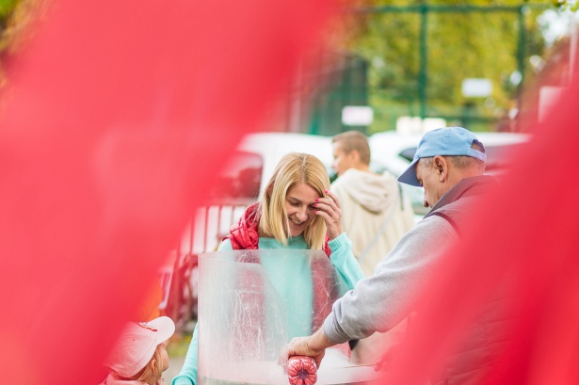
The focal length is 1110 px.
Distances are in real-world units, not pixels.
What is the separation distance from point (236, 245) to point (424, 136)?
0.83 meters

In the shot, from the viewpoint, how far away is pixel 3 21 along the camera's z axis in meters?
12.9

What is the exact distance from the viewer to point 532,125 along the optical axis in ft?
1.91

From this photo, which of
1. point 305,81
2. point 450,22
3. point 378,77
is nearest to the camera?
point 305,81

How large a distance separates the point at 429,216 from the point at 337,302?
1.17 ft

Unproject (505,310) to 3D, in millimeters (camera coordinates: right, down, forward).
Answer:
(116, 63, 593)

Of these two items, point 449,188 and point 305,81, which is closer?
point 305,81

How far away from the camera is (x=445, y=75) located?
30.5 meters

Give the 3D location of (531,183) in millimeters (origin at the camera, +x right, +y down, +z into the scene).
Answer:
(128, -5, 586)

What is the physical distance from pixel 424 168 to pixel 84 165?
290 centimetres

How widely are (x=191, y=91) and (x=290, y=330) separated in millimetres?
2641

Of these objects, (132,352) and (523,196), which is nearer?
(523,196)

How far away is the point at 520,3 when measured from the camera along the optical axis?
14.6 metres

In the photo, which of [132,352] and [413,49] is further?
[413,49]

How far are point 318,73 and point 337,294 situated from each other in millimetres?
3025

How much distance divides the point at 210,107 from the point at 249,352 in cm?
264

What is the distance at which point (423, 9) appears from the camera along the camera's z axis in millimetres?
17473

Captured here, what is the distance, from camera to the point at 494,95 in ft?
93.2

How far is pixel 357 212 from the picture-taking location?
745 centimetres

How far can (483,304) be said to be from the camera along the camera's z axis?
2.01 feet

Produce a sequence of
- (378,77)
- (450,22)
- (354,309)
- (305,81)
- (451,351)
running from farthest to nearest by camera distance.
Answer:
(378,77), (450,22), (354,309), (451,351), (305,81)

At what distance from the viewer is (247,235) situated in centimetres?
391

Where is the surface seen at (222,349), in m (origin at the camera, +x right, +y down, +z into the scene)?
(-0.19, 0.44, 3.13)
